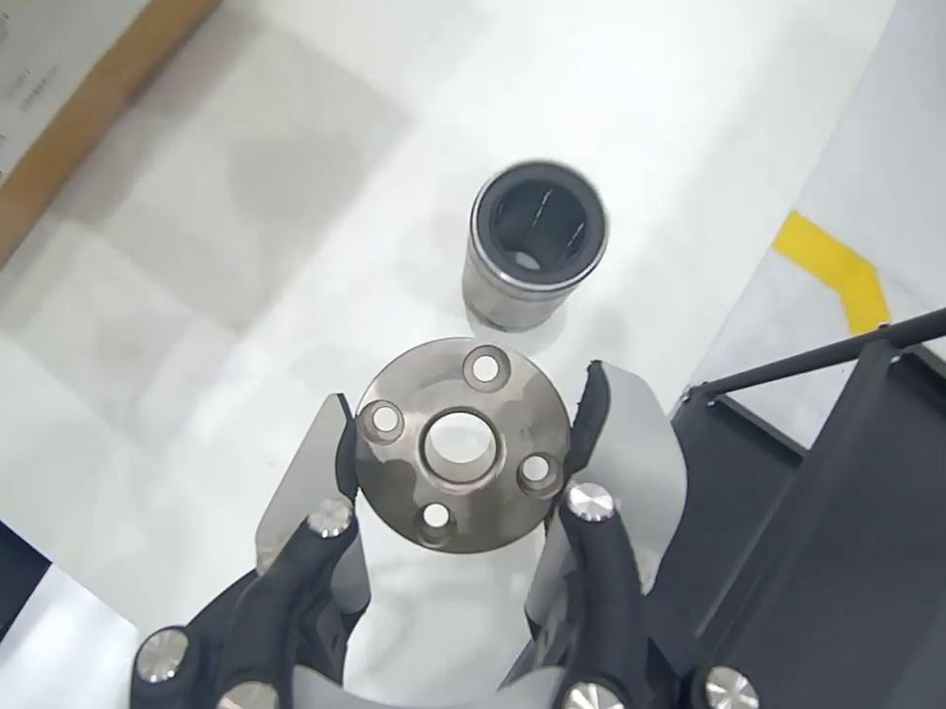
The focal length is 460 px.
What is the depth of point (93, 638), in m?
0.470
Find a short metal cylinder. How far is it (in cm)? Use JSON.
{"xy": [536, 248], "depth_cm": 20.6}
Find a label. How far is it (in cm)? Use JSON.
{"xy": [15, 54], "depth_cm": 18.2}
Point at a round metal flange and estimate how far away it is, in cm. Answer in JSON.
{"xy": [459, 447], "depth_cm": 23.3}
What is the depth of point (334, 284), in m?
0.239
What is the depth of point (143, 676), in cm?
7.0
